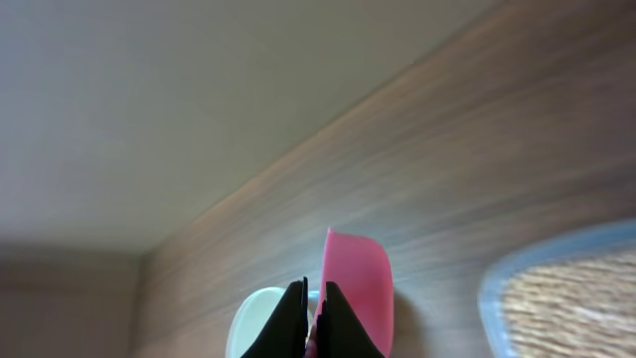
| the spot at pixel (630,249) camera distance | 22.3 cm |
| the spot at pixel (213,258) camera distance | 71.2 cm |
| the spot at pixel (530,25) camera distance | 34.8 cm |
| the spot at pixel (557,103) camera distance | 31.2 cm |
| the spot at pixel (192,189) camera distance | 68.5 cm |
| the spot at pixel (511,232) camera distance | 31.4 cm |
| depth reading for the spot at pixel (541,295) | 24.2 cm |
